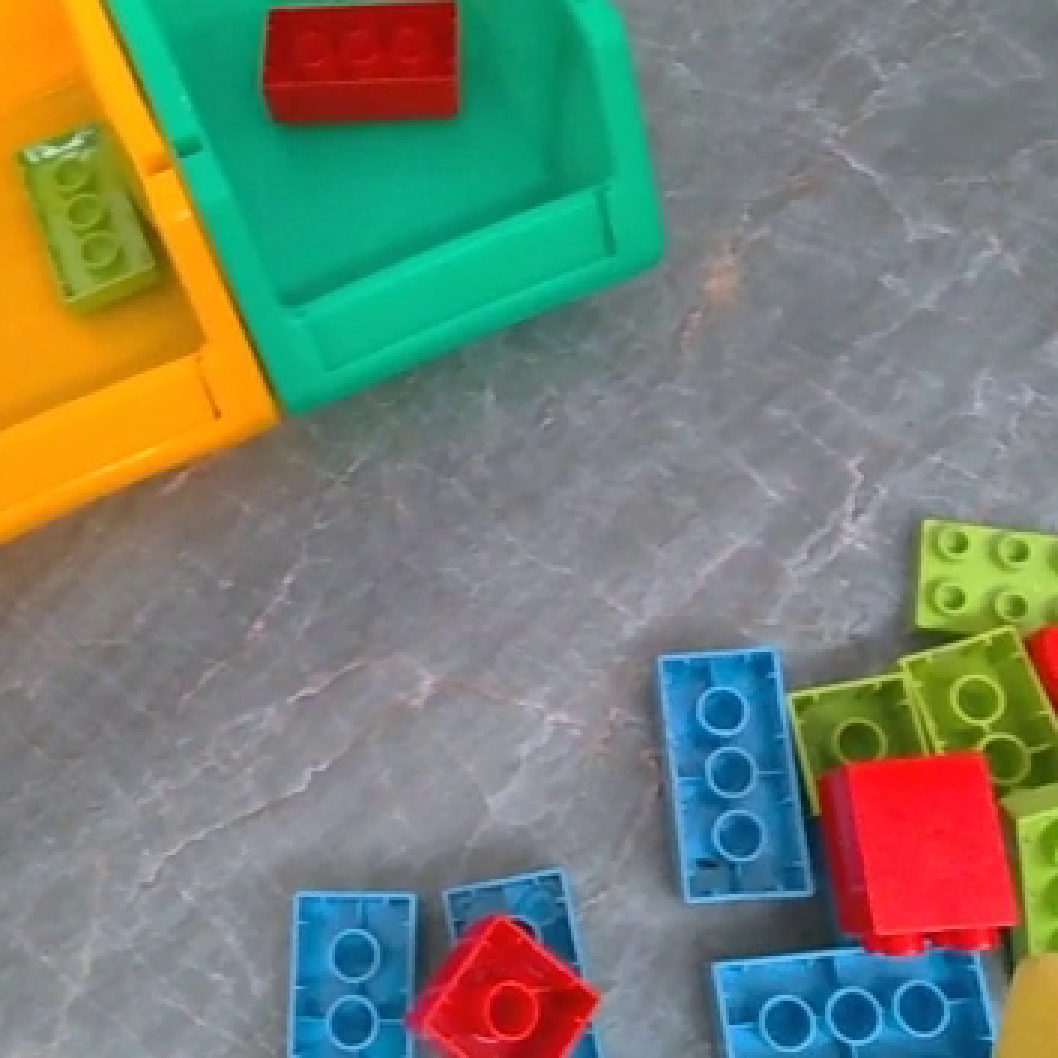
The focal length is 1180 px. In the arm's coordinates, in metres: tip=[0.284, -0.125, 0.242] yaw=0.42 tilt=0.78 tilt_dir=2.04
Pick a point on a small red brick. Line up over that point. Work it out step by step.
Small red brick: at (506, 1008)
Spot straight below the gripper: (489, 979)
Error right in the image ≈ 0.003 m
Error up in the image ≈ -0.007 m
Image right, in the arm's axes = (cos(yaw), sin(yaw)) = (cos(0.42), sin(0.42)) = (0.913, 0.408)
Image up, in the arm's axes = (-sin(yaw), cos(yaw)) = (-0.408, 0.913)
Move = error right × image right + error up × image up = 0.003 × (0.913, 0.408) + (-0.007) × (-0.408, 0.913) = (0.006, -0.005) m
Target = tip + move = (0.284, -0.125) + (0.006, -0.005) = (0.290, -0.130) m
Distance to move = √(0.006² + (-0.005)²) = 0.008 m
Already lined up (within 0.02 m)? 0.008 < 0.02, so yes
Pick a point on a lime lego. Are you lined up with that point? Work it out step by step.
Lime lego: at (88, 216)
Spot straight below the gripper: (489, 979)
Error right in the image ≈ -0.125 m
Error up in the image ≈ 0.237 m
Image right, in the arm's axes = (cos(yaw), sin(yaw)) = (cos(0.42), sin(0.42)) = (0.913, 0.408)
Image up, in the arm's axes = (-sin(yaw), cos(yaw)) = (-0.408, 0.913)
Move = error right × image right + error up × image up = -0.125 × (0.913, 0.408) + 0.237 × (-0.408, 0.913) = (-0.211, 0.165) m
Target = tip + move = (0.284, -0.125) + (-0.211, 0.165) = (0.073, 0.040) m
Distance to move = √((-0.211)² + 0.165²) = 0.268 m
Lined up (within 0.02 m)? 0.268 ≥ 0.02, so no
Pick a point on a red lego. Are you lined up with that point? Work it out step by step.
Red lego: at (360, 61)
Spot straight below the gripper: (489, 979)
Error right in the image ≈ -0.035 m
Error up in the image ≈ 0.283 m
Image right, in the arm's axes = (cos(yaw), sin(yaw)) = (cos(0.42), sin(0.42)) = (0.913, 0.408)
Image up, in the arm's axes = (-sin(yaw), cos(yaw)) = (-0.408, 0.913)
Move = error right × image right + error up × image up = -0.035 × (0.913, 0.408) + 0.283 × (-0.408, 0.913) = (-0.147, 0.244) m
Target = tip + move = (0.284, -0.125) + (-0.147, 0.244) = (0.137, 0.119) m
Distance to move = √((-0.147)² + 0.244²) = 0.285 m
Lined up (within 0.02 m)? 0.285 ≥ 0.02, so no
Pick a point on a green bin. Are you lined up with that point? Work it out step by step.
Green bin: at (461, 300)
Spot straight below the gripper: (489, 979)
Error right in the image ≈ -0.003 m
Error up in the image ≈ 0.182 m
Image right, in the arm's axes = (cos(yaw), sin(yaw)) = (cos(0.42), sin(0.42)) = (0.913, 0.408)
Image up, in the arm's axes = (-sin(yaw), cos(yaw)) = (-0.408, 0.913)
Move = error right × image right + error up × image up = -0.003 × (0.913, 0.408) + 0.182 × (-0.408, 0.913) = (-0.077, 0.165) m
Target = tip + move = (0.284, -0.125) + (-0.077, 0.165) = (0.207, 0.040) m
Distance to move = √((-0.077)² + 0.165²) = 0.182 m
Lined up (within 0.02 m)? 0.182 ≥ 0.02, so no
